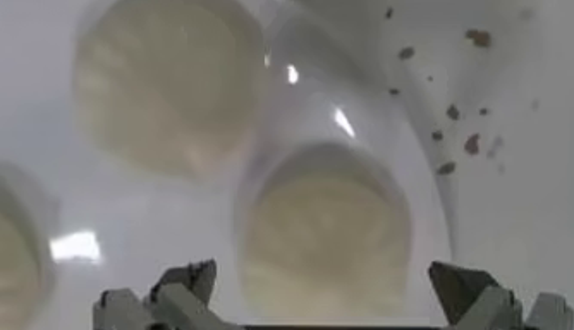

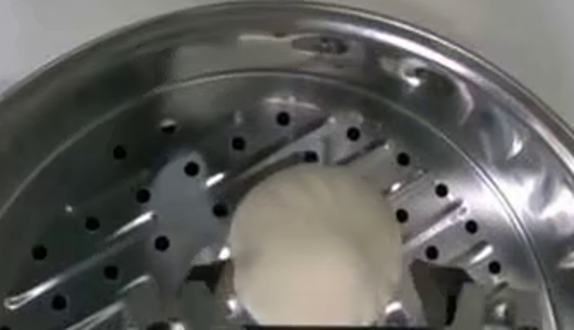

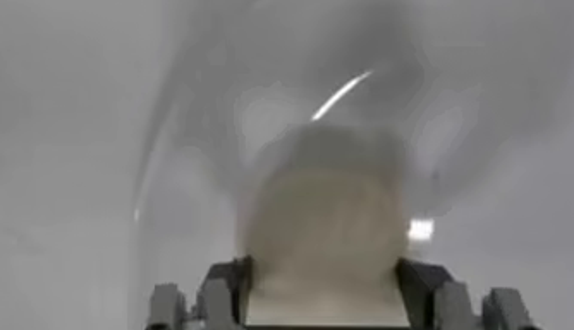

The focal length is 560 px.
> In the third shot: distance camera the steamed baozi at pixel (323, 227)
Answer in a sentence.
I'd estimate 240 mm.
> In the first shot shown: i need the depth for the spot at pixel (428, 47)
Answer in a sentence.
That's 289 mm.
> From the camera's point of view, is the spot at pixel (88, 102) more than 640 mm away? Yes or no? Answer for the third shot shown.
no
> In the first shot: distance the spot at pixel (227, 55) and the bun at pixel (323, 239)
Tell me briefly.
Approximately 102 mm.
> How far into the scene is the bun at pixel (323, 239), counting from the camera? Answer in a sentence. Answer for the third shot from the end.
It's roughly 284 mm from the lens.
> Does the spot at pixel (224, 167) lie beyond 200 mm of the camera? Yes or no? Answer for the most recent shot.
yes
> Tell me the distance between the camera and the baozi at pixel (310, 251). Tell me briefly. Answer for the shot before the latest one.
237 mm or so.
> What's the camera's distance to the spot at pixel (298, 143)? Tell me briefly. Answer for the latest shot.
Estimated at 250 mm.
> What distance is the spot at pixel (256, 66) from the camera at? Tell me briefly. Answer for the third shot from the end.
Roughly 267 mm.
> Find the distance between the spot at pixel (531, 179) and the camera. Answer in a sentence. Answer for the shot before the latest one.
The spot at pixel (531, 179) sits about 244 mm away.
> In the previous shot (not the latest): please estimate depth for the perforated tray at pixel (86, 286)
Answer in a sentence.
The camera is 251 mm from the perforated tray at pixel (86, 286).
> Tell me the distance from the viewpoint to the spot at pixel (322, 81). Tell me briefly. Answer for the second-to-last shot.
274 mm from the camera.
